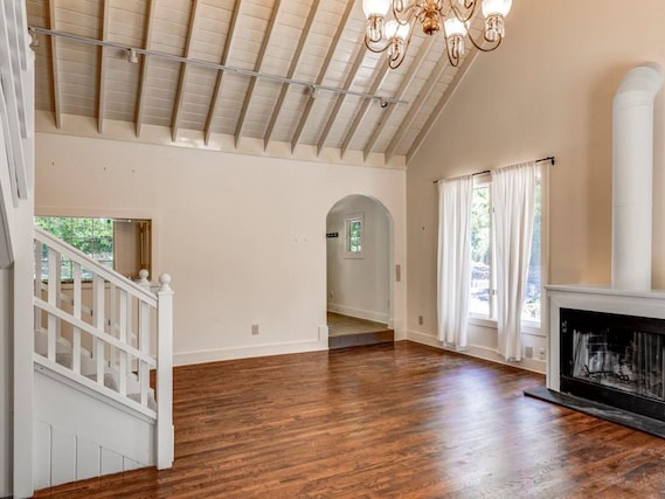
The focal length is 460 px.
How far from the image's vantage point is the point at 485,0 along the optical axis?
2.94 metres

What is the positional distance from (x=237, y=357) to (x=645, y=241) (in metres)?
4.66

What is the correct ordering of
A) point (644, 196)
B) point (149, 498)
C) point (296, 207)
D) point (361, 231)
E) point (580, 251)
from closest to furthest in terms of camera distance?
point (149, 498) < point (644, 196) < point (580, 251) < point (296, 207) < point (361, 231)

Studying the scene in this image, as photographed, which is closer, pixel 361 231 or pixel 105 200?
pixel 105 200

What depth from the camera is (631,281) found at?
3.99 metres

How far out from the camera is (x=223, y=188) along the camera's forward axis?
5.96 m

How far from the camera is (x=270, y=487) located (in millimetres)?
2734

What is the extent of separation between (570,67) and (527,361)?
3.30 meters

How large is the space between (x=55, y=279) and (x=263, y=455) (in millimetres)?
1788

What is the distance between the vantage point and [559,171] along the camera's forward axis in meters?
5.04

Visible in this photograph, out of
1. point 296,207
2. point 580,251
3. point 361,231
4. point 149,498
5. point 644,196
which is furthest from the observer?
point 361,231

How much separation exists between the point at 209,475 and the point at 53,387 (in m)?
1.08

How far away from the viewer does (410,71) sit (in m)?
5.70

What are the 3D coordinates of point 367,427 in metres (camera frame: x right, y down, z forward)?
(0.28, 1.42, 3.68)

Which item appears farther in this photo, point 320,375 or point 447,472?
point 320,375

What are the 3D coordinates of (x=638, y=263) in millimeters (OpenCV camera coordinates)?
(2629, 120, 3980)

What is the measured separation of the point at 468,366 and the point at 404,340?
165cm

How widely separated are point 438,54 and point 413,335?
13.3 feet

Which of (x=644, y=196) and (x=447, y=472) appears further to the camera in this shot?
(x=644, y=196)

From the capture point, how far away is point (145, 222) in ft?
18.4

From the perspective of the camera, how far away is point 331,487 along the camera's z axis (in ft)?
8.95

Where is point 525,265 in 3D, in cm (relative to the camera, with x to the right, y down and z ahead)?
(219, 19, 524)

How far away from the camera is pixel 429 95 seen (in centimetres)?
621
